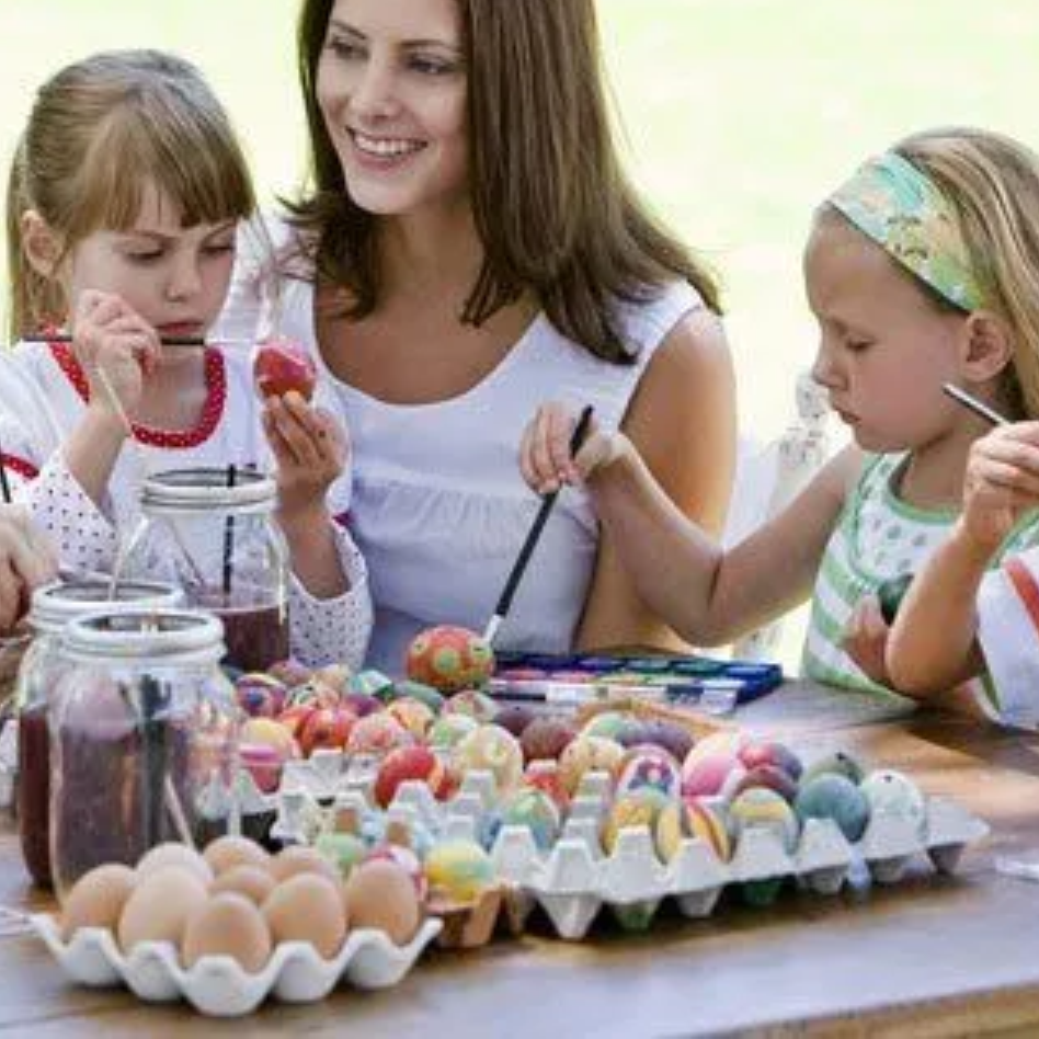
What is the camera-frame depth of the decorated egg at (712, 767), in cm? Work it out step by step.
Opposite edges: (711, 737), (711, 797)
Real size across the view ≈ 4.5 cm
Size in the image = 797 − 737 = 60 px
Focal length ≈ 3770 px
Distance = focal length × real size / size in the image = 3770 × 4.5 / 60 = 282.8 cm
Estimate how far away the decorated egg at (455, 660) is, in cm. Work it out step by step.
Opposite edges: (406, 660), (495, 660)
Real size across the view ≈ 7.9 cm
Size in the image = 495 − 406 = 89 px
Distance = focal length × real size / size in the image = 3770 × 7.9 / 89 = 334.6 cm
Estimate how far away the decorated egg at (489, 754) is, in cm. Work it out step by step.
Opposite edges: (499, 725), (499, 790)
Real size across the view ≈ 4.9 cm
Size in the image = 790 − 725 = 65 px
Distance = focal length × real size / size in the image = 3770 × 4.9 / 65 = 284.2 cm
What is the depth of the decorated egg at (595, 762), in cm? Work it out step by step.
Opposite edges: (557, 763), (623, 763)
Real size across the view ≈ 5.0 cm
Size in the image = 623 − 557 = 66 px
Distance = focal length × real size / size in the image = 3770 × 5.0 / 66 = 285.6 cm
